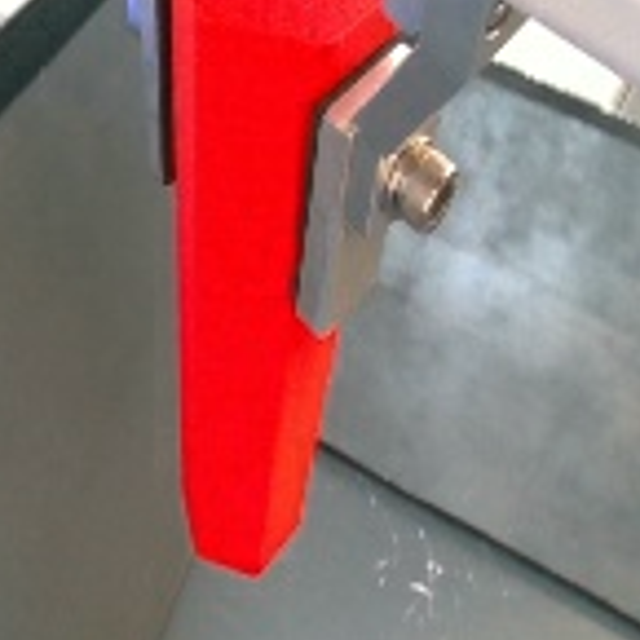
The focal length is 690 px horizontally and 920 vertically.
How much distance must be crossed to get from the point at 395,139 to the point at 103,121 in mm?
287

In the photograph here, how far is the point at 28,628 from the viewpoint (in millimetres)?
299

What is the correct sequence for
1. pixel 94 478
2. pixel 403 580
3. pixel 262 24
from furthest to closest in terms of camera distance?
pixel 403 580 → pixel 94 478 → pixel 262 24

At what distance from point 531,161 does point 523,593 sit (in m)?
0.201

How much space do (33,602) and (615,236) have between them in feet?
1.207

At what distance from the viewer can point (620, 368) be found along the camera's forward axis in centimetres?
44.7

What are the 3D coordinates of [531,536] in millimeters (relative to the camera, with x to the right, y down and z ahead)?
(130, 101, 449)

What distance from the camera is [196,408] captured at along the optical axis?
0.188 meters

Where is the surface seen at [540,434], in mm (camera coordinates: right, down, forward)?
(134, 54, 449)

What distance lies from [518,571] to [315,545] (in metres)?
0.130

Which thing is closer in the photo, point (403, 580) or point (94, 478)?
point (94, 478)

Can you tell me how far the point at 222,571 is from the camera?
1.324 feet

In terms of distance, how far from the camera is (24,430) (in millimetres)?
308

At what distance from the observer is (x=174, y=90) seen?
147 millimetres

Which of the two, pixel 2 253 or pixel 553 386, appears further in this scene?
pixel 553 386

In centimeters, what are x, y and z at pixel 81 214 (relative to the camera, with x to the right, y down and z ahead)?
(-12.5, -4.2, 35.1)

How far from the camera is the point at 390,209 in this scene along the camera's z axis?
130 millimetres

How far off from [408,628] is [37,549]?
22.0 centimetres

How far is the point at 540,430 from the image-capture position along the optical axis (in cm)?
44.9

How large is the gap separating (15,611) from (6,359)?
8.7cm

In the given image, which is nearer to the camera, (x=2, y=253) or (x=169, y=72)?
(x=169, y=72)

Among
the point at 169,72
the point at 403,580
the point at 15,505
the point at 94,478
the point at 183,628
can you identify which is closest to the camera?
the point at 169,72

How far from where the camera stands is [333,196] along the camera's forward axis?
132 millimetres
